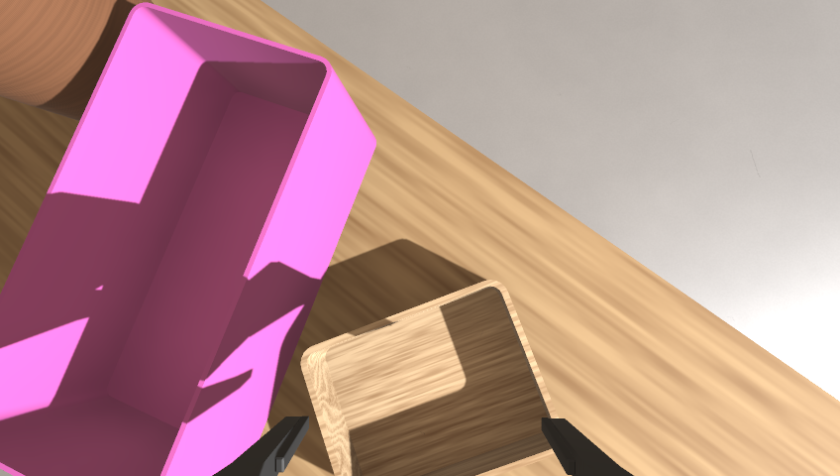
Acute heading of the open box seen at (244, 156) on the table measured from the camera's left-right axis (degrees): 69
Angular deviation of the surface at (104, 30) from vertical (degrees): 7
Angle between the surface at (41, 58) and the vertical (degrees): 7
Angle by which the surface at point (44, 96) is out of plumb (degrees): 7
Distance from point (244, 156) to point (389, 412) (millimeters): 135
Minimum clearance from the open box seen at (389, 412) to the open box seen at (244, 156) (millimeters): 12
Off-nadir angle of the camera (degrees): 11
